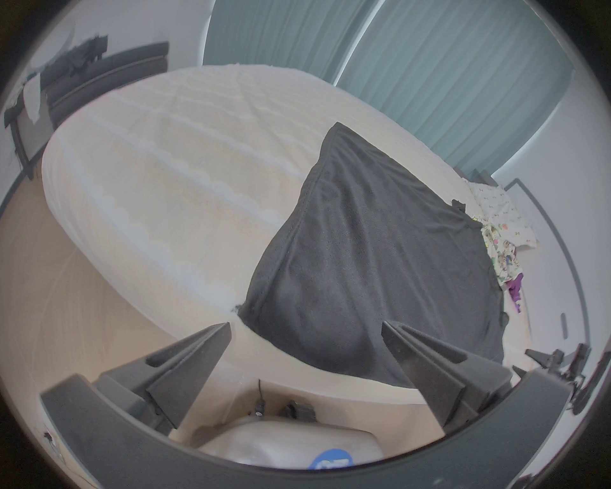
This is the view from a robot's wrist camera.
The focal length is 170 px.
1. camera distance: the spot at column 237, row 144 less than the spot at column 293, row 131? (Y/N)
Y.
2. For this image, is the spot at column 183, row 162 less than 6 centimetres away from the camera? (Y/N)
N.
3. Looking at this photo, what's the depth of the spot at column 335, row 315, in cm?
11.5
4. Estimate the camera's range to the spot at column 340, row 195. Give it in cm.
18.5
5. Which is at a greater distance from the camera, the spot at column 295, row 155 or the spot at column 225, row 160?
spot at column 295, row 155
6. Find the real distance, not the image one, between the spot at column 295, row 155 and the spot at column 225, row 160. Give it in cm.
9.3
